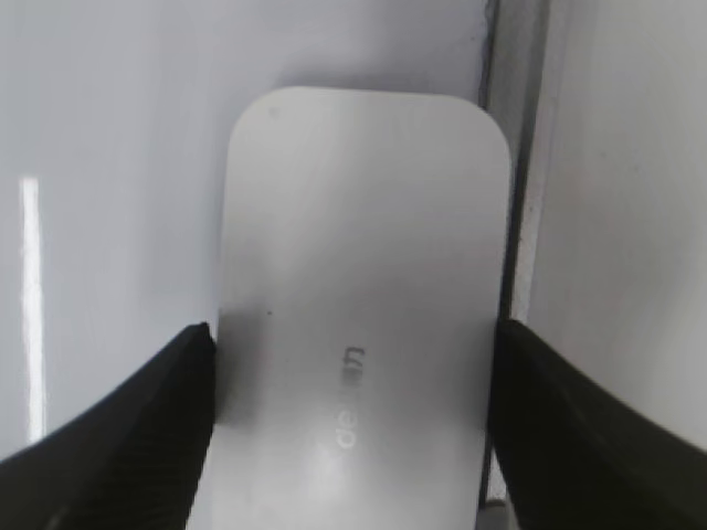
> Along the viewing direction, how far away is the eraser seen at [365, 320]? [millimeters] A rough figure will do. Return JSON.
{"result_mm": 113}
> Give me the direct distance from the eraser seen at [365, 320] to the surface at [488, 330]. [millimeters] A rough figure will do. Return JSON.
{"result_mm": 26}
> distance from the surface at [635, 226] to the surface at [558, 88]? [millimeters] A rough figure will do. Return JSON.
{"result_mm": 46}
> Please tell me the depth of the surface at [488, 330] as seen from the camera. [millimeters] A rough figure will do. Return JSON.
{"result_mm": 115}
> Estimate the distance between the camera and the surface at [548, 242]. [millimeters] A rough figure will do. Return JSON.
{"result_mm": 161}
